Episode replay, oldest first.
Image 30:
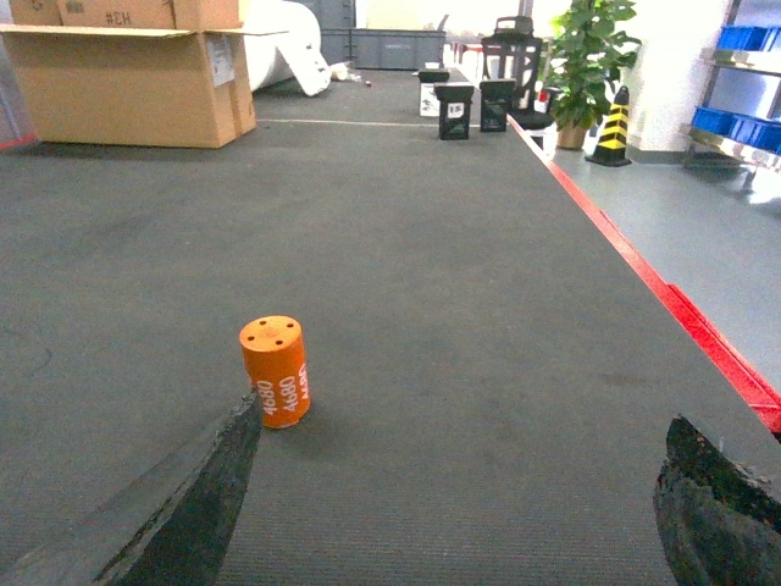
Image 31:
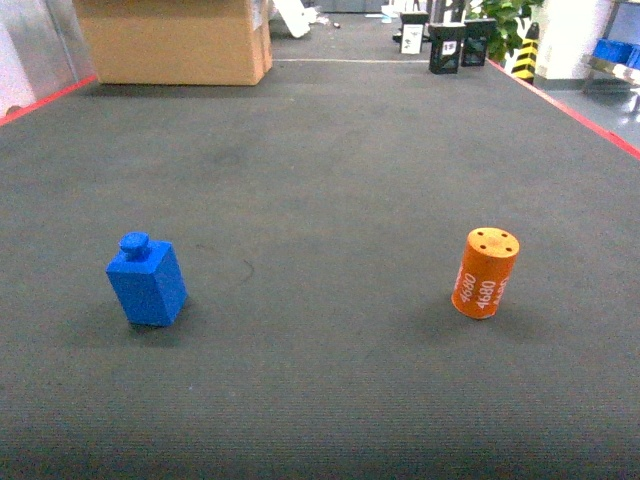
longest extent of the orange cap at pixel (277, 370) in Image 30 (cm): 9
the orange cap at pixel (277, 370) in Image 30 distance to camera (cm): 35
